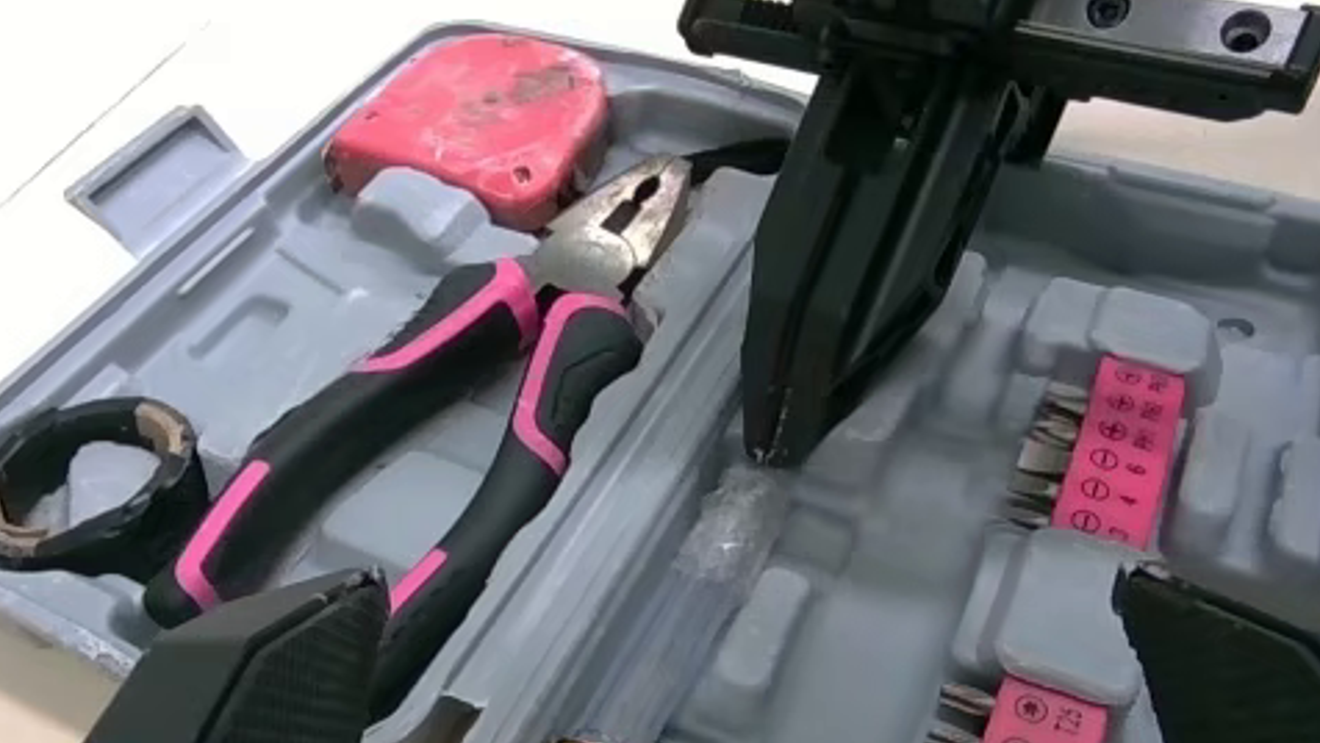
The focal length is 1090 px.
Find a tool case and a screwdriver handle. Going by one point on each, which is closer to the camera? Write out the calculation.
Tool case: pixel (899, 589), depth ≈ 19.3 cm
Screwdriver handle: pixel (472, 325), depth ≈ 22.3 cm
Comparison: 19.3 < 22.3
Closer: tool case
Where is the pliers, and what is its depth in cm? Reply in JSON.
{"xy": [553, 306], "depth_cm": 22.6}
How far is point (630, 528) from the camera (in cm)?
18.6
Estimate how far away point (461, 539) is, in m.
0.190
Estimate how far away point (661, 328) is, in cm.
22.2
